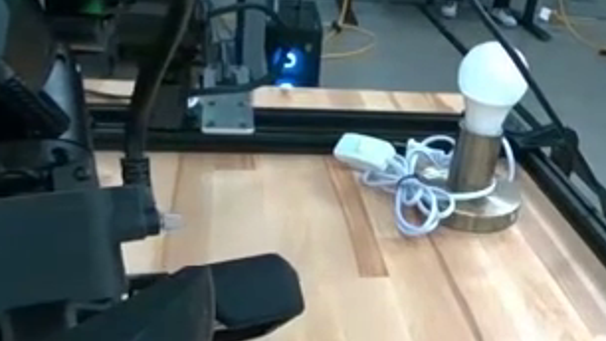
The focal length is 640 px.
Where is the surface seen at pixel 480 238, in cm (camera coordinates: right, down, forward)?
(15.1, 5.8, 53.7)

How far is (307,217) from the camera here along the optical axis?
55.2 centimetres

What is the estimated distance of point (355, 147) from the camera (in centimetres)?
61.1

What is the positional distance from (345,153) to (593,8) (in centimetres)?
439.0

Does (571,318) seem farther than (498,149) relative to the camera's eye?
No

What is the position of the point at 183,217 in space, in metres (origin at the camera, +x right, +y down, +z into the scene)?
(-0.096, 0.038, 0.542)

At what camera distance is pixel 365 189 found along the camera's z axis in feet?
1.974

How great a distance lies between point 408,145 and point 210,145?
0.195 m

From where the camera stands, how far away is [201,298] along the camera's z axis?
0.337ft

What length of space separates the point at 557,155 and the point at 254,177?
0.318 m

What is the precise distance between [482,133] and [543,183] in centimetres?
13.1

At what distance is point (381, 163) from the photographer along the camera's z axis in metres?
0.596

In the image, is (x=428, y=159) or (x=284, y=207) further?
(x=428, y=159)

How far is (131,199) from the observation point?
0.670 feet

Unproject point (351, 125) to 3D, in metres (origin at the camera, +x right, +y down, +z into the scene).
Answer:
(0.055, -0.048, 0.713)

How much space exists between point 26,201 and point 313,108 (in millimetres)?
558

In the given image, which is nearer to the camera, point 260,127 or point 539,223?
point 539,223

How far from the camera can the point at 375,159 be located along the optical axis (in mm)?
599

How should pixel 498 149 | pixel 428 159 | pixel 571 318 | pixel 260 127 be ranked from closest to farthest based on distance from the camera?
pixel 571 318, pixel 498 149, pixel 428 159, pixel 260 127

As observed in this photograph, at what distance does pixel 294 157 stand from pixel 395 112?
0.154 m

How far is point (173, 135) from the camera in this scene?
0.647m

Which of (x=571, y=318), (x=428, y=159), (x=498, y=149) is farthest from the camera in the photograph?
(x=428, y=159)

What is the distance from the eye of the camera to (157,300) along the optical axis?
0.301ft
